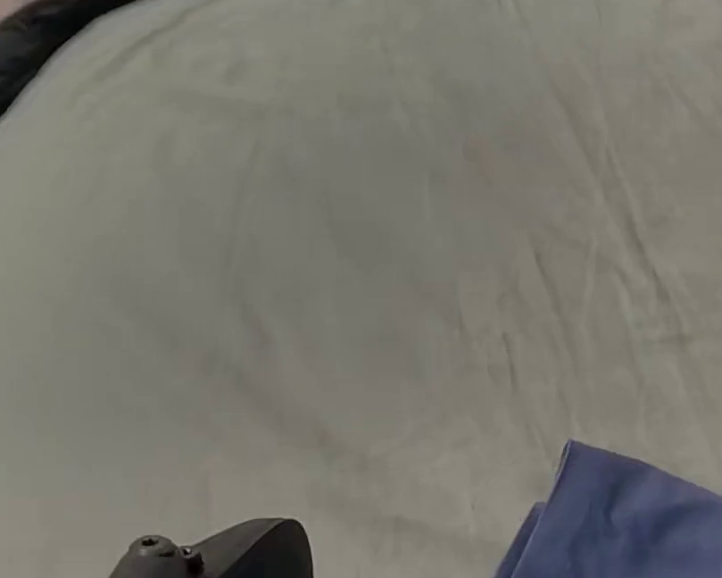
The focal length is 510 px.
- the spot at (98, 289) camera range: 28.3 cm
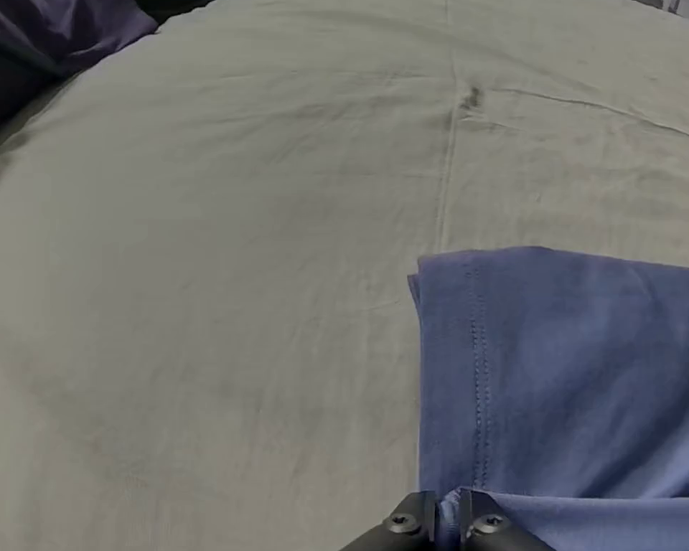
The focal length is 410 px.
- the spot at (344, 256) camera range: 17.7 cm
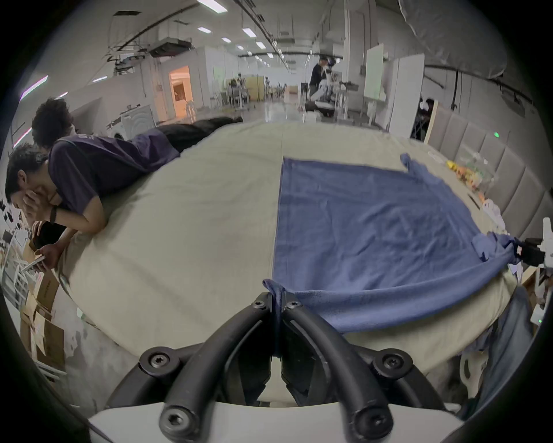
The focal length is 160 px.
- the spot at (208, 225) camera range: 27.9 cm
